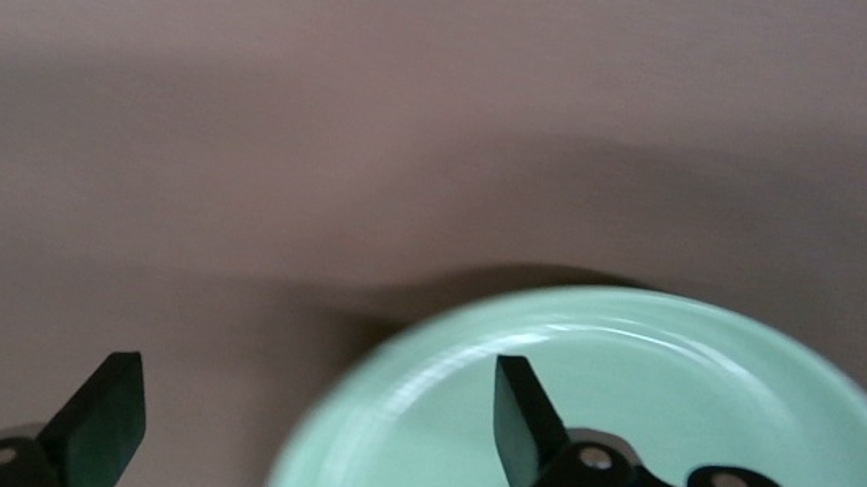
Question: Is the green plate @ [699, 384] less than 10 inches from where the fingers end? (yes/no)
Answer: Yes

